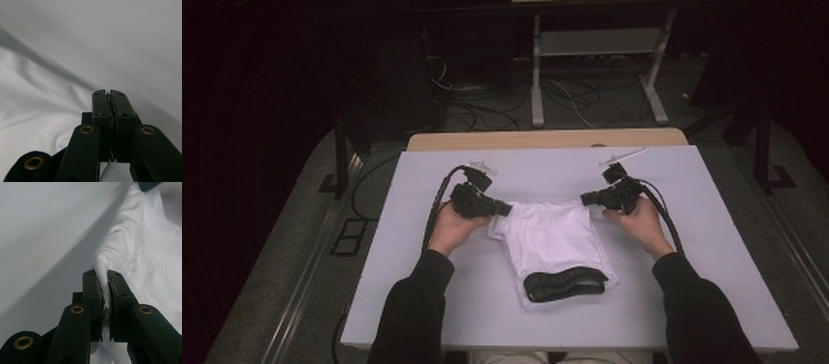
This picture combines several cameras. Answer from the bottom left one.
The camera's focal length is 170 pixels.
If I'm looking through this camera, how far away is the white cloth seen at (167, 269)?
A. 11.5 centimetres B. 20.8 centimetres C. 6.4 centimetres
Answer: B
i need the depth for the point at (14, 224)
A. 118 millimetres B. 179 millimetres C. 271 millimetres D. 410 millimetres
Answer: B
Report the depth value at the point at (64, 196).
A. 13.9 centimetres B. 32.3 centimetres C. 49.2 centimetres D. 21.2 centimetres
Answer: D
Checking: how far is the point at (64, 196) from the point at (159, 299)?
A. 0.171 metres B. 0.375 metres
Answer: A
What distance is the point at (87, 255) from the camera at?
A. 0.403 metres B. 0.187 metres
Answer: B
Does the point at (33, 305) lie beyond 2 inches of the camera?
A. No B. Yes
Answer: B
